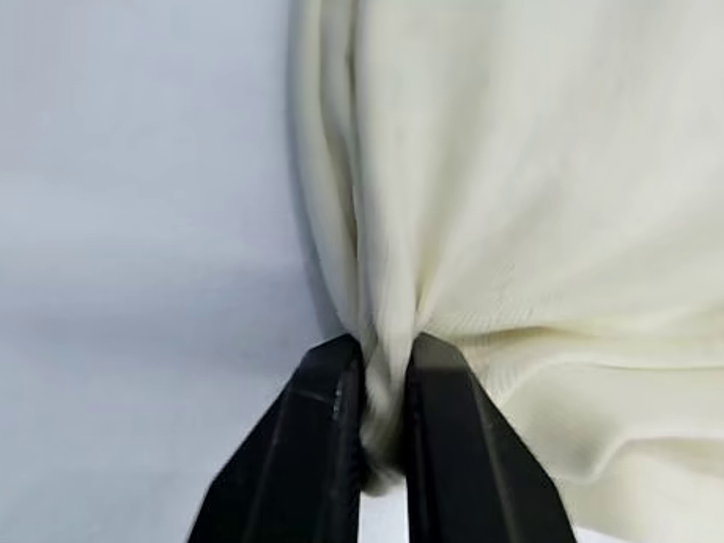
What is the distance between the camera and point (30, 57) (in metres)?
0.085

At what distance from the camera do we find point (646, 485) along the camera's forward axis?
9.6cm

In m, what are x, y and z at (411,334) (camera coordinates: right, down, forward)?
(0.009, 0.011, 0.085)

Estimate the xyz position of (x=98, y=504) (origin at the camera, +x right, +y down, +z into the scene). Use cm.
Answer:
(-4.6, 4.0, 8.2)

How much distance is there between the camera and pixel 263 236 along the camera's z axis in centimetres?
8.8

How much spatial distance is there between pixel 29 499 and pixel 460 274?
0.084m

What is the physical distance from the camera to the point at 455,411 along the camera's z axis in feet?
0.217

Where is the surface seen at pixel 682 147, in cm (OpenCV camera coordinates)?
(6.1, -2.4, 9.0)

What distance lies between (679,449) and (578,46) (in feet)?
0.276

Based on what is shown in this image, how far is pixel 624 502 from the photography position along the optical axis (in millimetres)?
95

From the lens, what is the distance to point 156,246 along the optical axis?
8.6 centimetres

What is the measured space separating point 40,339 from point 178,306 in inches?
0.88

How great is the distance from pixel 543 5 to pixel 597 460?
8.5cm

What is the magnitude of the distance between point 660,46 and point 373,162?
0.057 metres

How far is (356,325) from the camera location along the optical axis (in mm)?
87

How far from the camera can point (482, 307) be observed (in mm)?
89

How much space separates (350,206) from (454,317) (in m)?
0.028

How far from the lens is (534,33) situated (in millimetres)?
86
